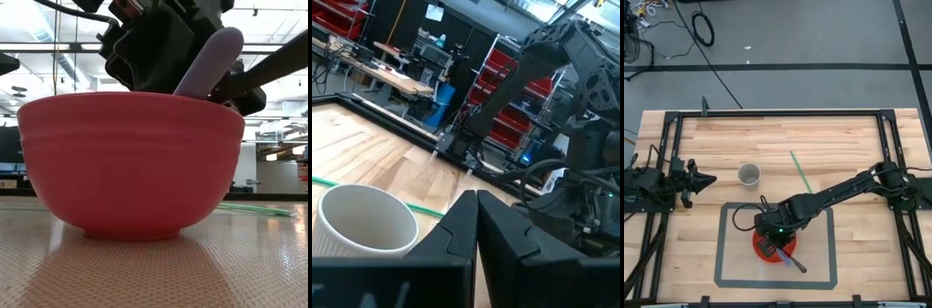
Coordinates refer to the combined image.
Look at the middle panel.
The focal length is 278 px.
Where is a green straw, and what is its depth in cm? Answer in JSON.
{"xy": [317, 180], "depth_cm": 41.6}
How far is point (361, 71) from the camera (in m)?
2.056
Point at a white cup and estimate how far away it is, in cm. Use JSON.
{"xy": [366, 224], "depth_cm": 26.0}
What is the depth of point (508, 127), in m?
3.635
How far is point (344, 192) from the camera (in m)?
0.238
